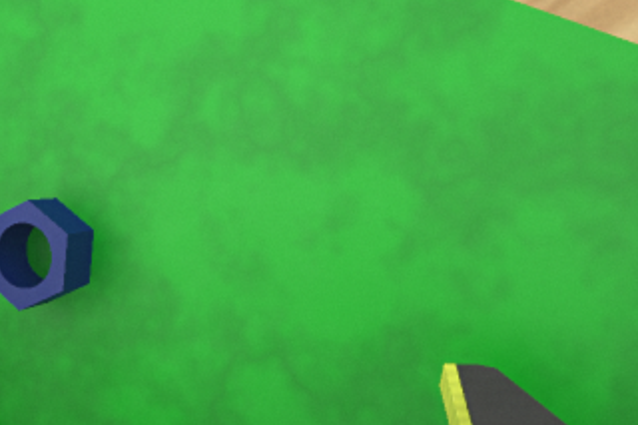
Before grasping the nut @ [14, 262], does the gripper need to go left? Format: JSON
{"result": true}

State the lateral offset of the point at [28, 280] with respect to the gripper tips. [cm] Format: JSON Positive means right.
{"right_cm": -2.8}

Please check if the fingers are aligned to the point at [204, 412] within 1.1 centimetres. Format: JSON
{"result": false}

